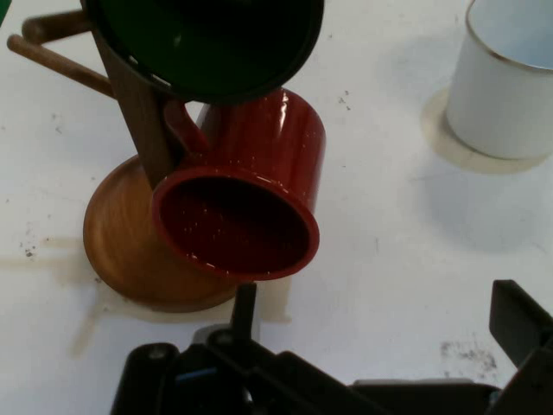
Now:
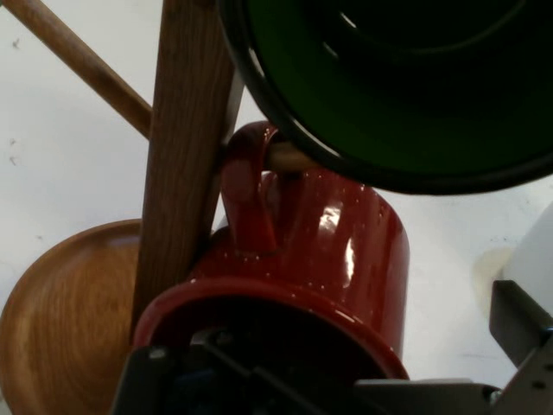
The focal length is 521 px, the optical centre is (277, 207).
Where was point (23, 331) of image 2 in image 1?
[99, 237]
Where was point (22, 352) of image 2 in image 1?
[102, 249]
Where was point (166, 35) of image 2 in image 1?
[99, 46]
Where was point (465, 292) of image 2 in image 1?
[414, 134]
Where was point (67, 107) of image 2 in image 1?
hidden
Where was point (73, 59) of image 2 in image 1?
[59, 68]
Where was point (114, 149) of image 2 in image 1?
hidden
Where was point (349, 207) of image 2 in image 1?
[259, 104]
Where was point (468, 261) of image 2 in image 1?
[418, 108]
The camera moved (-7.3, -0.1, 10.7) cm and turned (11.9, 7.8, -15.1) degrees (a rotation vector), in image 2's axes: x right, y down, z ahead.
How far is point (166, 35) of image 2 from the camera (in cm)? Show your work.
Same point in image 1: (99, 46)
Lens distortion: small
Corrected for the turn = (99, 46) rotated by (-11.9, -7.8, 15.1) degrees = (63, 103)
Shift in x = 63 - 166 = -103 px
Pixels from centre = 63 - 277 = -214 px
Depth = (focal length · move right - pixels from centre · move ahead) / shift = (521 · (-7.3) - (-214) · 10.7) / (-103) = (-3803.3 - (-2289.8)) / (-103) = -1513.5 / (-103) = 14.7 cm
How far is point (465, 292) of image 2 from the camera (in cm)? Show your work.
Same point in image 1: (414, 134)
Lens distortion: small
Corrected for the turn = (414, 134) rotated by (-11.9, -7.8, 15.1) degrees = (341, 270)
Shift in x = 341 - 465 = -124 px
Pixels from centre = 341 - 277 = 64 px
Depth = (focal length · move right - pixels from centre · move ahead) / shift = (521 · (-7.3) - 64 · 10.7) / (-124) = (-3803.3 - 684.8) / (-124) = -4488.1 / (-124) = 36.2 cm
